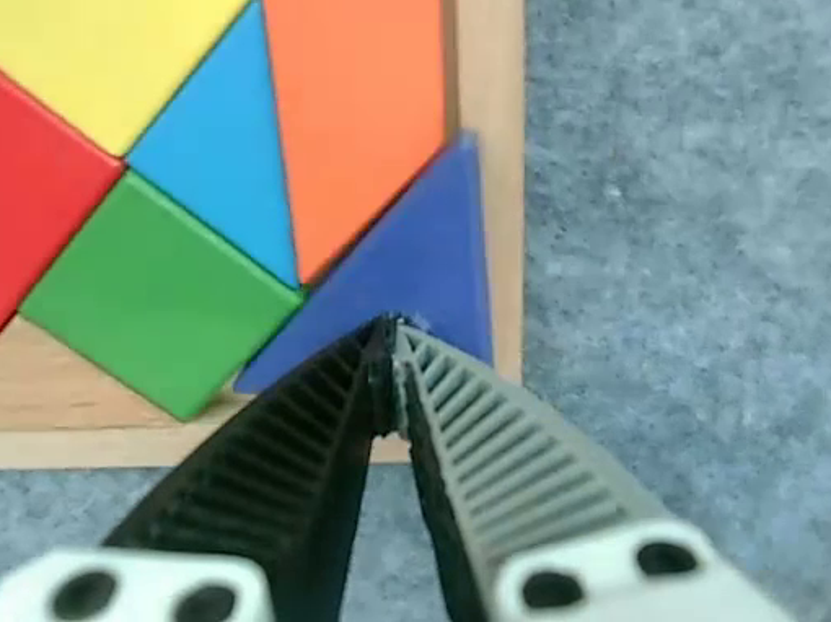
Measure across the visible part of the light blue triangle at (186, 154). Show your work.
Physical span ≈ 2.3 cm
Opposite edges: (129, 163), (280, 142)
Span in pixels = √((280 - 129)² + (163 - 142)²) = 152 px
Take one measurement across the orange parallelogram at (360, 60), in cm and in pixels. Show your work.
Physical span ≈ 2.6 cm
Opposite edges: (271, 64), (446, 58)
Span in pixels = √((446 - 271)² + (64 - 58)²) = 175 px
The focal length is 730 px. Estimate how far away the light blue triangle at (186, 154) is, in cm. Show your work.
Depth = focal length · physical span / span in pixels = 730 · 2.3 / 152 = 11.0 cm
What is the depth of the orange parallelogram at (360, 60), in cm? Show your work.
Depth = focal length · physical span / span in pixels = 730 · 2.6 / 175 = 10.8 cm
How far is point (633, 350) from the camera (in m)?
0.14
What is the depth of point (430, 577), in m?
0.16
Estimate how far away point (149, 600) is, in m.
0.07
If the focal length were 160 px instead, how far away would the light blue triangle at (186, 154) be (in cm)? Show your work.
Depth = focal length · physical span / span in pixels = 160 · 2.3 / 152 = 2.4 cm
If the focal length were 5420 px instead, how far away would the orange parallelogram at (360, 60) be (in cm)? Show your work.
Depth = focal length · physical span / span in pixels = 5420 · 2.6 / 175 = 80.5 cm
